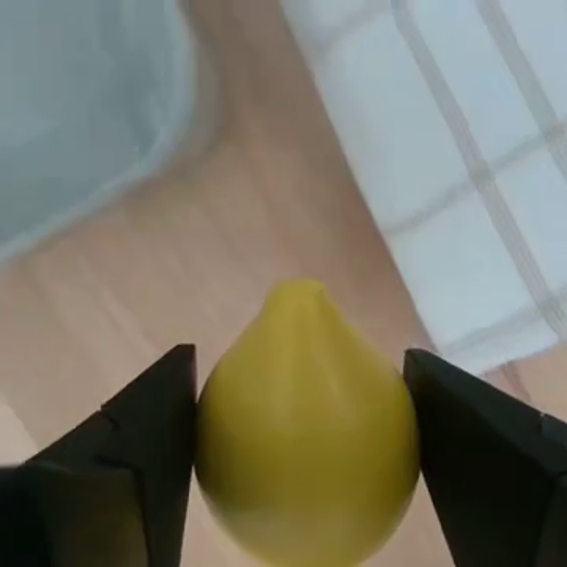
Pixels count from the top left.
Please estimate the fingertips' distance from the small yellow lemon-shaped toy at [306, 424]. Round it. That's about 3 cm.
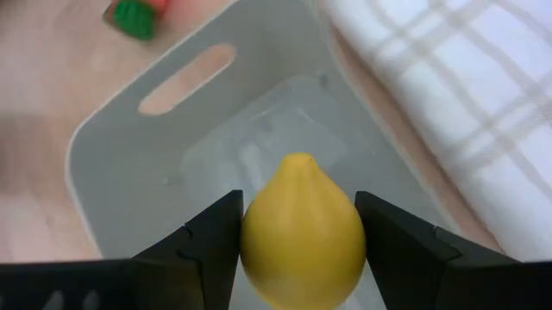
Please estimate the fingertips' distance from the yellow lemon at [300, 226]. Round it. That's about 3 cm.
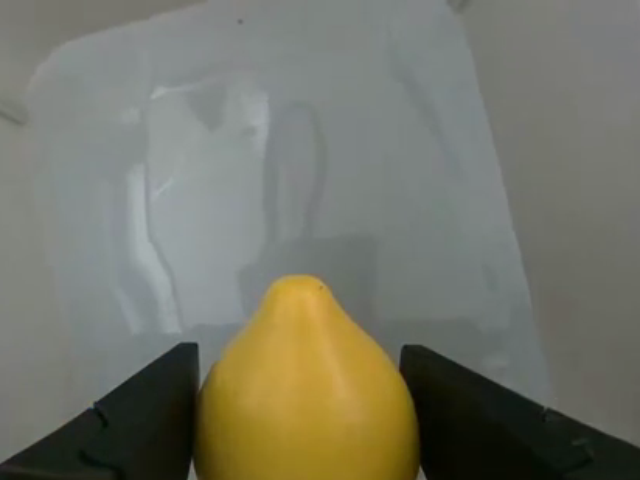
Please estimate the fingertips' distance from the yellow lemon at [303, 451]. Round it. That's about 3 cm.
